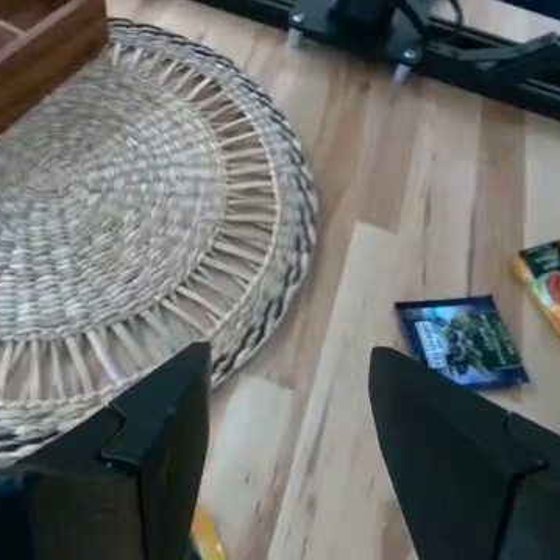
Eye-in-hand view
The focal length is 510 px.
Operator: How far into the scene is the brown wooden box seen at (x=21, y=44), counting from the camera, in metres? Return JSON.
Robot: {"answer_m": 0.348}
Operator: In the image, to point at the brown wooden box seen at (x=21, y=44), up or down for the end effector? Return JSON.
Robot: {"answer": "up"}
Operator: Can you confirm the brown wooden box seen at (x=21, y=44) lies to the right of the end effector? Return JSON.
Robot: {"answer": false}
